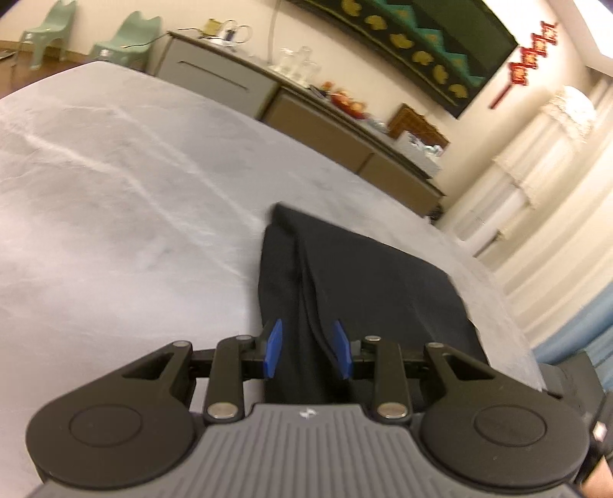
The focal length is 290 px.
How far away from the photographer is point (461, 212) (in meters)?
1.78

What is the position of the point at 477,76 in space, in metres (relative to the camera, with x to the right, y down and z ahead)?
(1.061, -1.140, 1.278)

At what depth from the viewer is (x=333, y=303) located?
23.0cm

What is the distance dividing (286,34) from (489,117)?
4.878ft

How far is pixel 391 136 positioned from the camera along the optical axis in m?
1.65

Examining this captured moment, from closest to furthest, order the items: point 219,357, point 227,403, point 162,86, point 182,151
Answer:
point 227,403 → point 219,357 → point 182,151 → point 162,86

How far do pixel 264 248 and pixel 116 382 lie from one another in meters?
0.20

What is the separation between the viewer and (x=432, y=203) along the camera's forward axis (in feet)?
5.35

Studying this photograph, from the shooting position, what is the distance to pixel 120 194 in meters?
0.20

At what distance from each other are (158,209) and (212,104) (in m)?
0.33

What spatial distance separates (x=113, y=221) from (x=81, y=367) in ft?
0.39

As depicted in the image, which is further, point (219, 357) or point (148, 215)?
point (148, 215)

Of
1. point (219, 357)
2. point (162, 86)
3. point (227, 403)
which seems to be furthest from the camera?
point (162, 86)

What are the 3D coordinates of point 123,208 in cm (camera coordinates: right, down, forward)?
(-15.6, -4.1, 19.8)

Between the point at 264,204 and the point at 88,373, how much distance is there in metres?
0.25

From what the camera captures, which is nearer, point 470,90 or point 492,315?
point 492,315

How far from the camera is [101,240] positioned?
167mm

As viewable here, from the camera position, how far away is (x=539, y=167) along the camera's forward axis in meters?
1.32

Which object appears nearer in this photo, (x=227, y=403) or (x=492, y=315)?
(x=227, y=403)

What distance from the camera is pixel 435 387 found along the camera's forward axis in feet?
0.24

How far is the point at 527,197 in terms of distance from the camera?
1460 mm

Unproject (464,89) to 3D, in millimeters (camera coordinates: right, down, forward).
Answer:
(974, -1056, 1356)

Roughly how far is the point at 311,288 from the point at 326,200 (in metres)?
0.22
